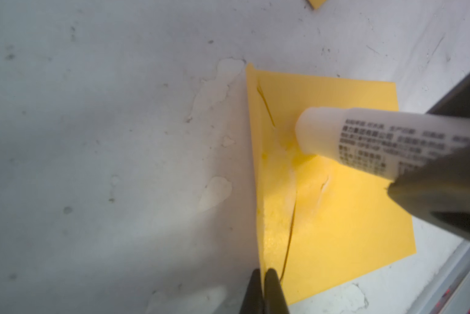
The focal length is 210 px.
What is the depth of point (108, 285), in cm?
7.7
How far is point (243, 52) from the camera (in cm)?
10.0
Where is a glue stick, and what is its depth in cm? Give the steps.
Location: (385, 143)
Edge pixels: (400, 174), (406, 112)
Apparent size = sqrt((406 - 400)**2 + (174 - 112)**2) = 62 px
Real size ~ 2.2 cm
Distance = focal length * real size / apparent size = 210 * 2.2 / 62 = 7.5 cm
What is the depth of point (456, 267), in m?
0.160
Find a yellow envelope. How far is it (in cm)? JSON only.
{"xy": [332, 228], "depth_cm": 11.4}
